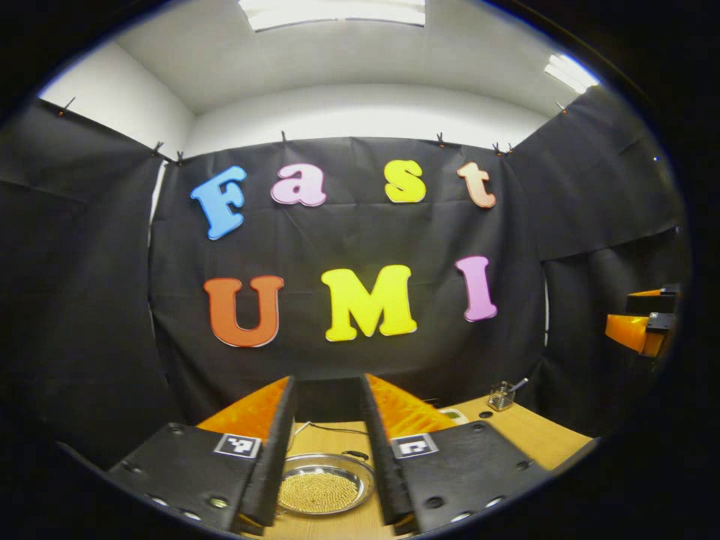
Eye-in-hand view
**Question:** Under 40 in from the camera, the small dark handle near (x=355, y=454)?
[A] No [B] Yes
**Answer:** [B]

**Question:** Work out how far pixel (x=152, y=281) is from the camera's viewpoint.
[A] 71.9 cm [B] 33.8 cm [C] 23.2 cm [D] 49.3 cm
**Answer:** [A]

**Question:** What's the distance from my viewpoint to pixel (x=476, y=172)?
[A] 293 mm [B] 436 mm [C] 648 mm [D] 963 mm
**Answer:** [D]

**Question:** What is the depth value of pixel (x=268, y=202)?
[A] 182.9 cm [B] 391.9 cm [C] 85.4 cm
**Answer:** [C]

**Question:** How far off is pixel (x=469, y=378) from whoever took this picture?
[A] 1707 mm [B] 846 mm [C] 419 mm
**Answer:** [B]

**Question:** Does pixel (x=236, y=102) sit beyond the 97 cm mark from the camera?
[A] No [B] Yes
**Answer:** [B]

